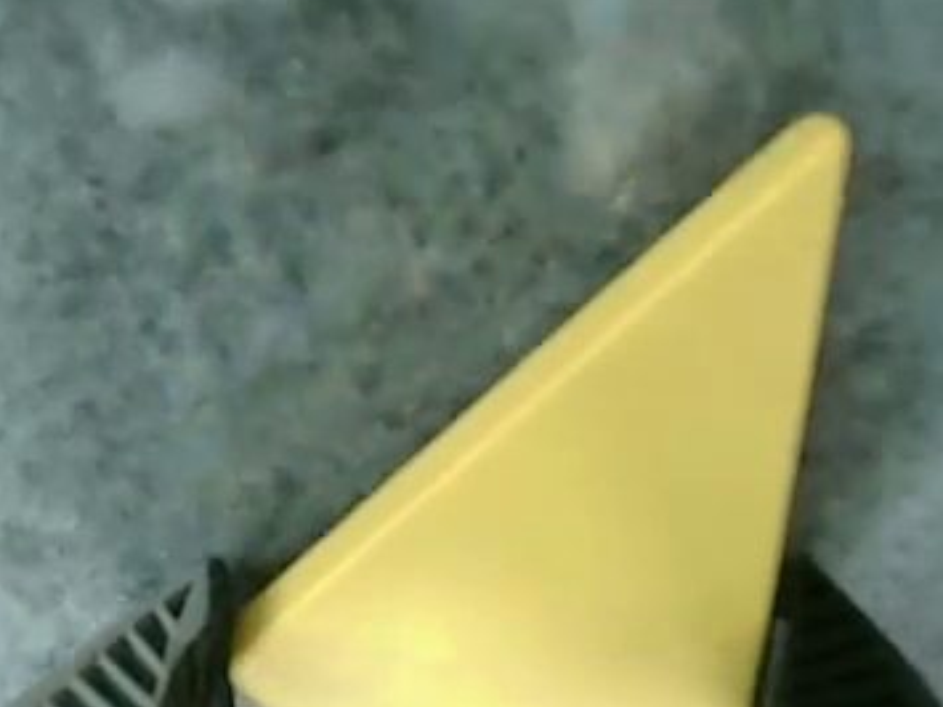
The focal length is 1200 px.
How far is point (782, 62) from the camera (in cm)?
9.5
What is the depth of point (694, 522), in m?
0.10
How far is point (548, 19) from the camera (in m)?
0.09
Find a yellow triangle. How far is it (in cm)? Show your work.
Position in the image: (516, 644)
Edges: (363, 507), (774, 579)
Size in the image = √((774 − 363)² + (579 − 507)²) = 417 px
Physical size ≈ 3.7 cm
Depth = focal length × physical size ÷ size in the image = 1200 × 3.7 ÷ 417 = 10.6 cm
